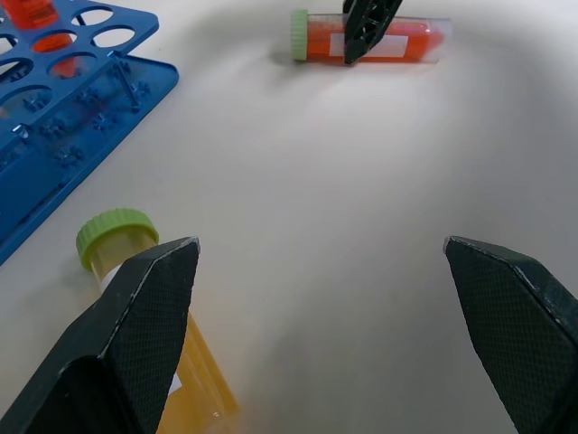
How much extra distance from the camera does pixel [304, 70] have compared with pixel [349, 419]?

0.134 m

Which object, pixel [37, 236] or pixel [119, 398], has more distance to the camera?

pixel [37, 236]

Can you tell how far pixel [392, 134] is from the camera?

0.211 m

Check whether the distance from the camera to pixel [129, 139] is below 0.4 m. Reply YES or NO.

YES

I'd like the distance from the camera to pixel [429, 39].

0.249 m

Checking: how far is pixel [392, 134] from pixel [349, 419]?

0.153 m

